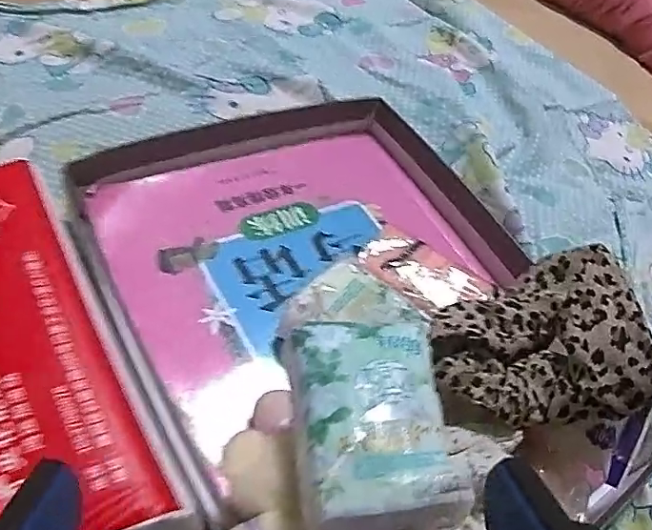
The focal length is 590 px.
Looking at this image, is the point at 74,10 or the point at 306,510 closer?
the point at 306,510

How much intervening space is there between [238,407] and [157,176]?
155 mm

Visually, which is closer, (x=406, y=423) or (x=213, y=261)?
(x=406, y=423)

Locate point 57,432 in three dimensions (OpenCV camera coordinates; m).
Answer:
(-0.084, 0.052, 0.165)

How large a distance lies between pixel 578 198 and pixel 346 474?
34.4 cm

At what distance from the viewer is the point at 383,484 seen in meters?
0.164

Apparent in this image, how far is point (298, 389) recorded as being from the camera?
0.191 m

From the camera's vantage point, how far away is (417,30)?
0.555 m

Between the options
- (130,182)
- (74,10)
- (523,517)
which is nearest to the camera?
(523,517)

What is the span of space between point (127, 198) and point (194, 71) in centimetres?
16.7

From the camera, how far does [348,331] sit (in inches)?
8.07

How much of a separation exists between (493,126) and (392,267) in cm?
20.9

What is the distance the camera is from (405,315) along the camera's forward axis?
0.940 ft

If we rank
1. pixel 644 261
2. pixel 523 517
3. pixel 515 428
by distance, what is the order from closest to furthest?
pixel 523 517
pixel 515 428
pixel 644 261

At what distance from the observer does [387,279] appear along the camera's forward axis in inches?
12.44

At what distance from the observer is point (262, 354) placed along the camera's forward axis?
11.36 inches

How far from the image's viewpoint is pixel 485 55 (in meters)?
0.515

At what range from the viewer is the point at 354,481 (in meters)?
0.163

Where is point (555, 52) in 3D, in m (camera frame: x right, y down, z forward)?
(0.264, -0.246, 0.607)

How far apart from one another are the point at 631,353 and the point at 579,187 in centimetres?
25.5

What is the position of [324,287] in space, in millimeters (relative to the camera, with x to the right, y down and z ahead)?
(-1, 11, 290)
